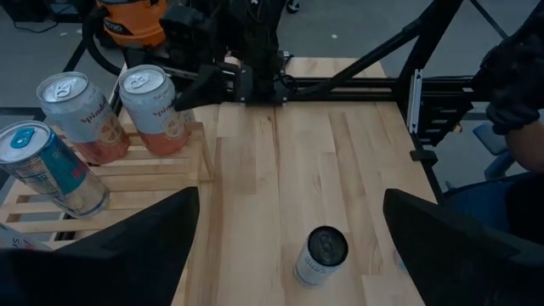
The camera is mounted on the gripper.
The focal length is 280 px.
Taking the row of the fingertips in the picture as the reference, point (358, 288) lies below it.
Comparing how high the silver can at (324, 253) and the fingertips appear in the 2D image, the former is lower.
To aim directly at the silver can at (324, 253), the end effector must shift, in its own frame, down.
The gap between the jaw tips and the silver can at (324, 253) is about 0.27 metres.
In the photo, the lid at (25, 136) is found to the left of the gripper.
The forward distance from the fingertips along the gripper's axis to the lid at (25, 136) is 0.15 metres.
